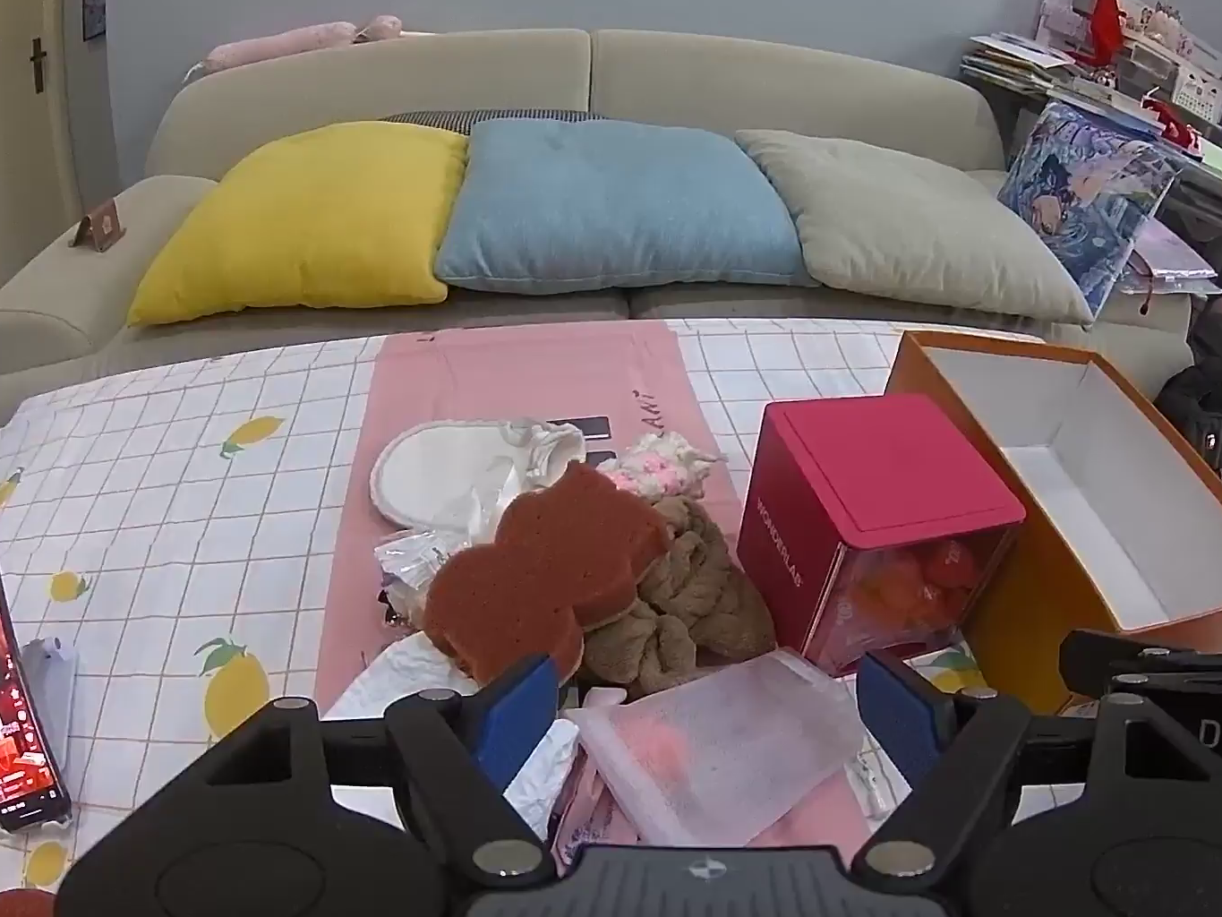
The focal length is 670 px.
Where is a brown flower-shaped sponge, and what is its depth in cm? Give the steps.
Location: (571, 550)
Edge pixels: (496, 536), (599, 624)
Apparent span = √((599 - 496)² + (624 - 536)²) = 135 px
Physical span ≈ 6.5 cm
Depth = focal length · physical span / apparent span = 670 · 6.5 / 135 = 32.3 cm
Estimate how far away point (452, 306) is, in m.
0.666
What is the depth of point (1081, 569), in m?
0.305
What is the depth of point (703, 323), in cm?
68.5
